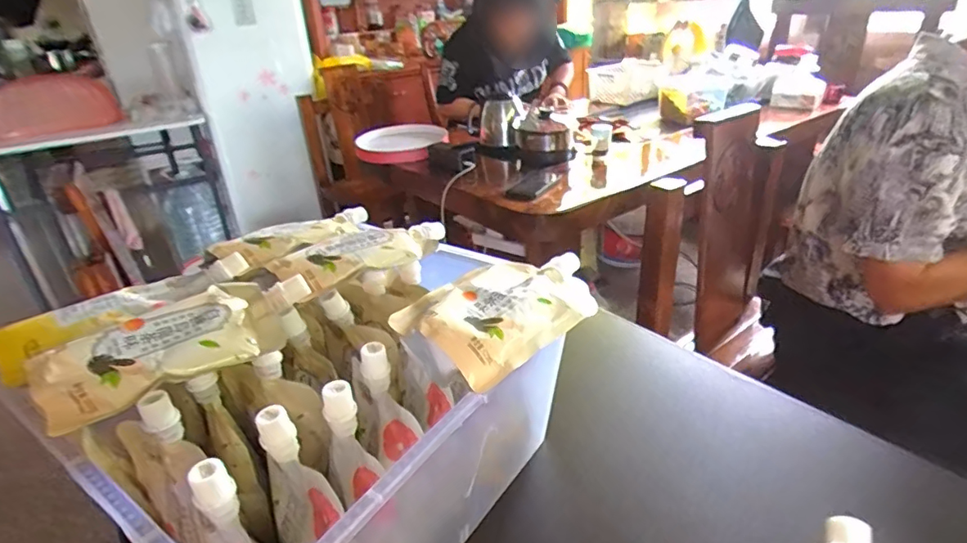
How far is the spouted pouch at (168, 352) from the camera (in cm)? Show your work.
Opposite edges: (33, 403), (312, 291)
True span ≈ 18.5 cm
Span in pixels = √((312 - 33)² + (403 - 291)²) = 301 px
Focal length ≈ 520 px
Distance from the camera = focal length · true span / span in pixels = 520 · 18.5 / 301 = 32.0 cm
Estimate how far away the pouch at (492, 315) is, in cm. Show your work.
Opposite edges: (431, 343), (577, 257)
True span ≈ 11.6 cm
Span in pixels = √((577 - 431)² + (343 - 257)²) = 169 px
Distance from the camera = focal length · true span / span in pixels = 520 · 11.6 / 169 = 35.7 cm
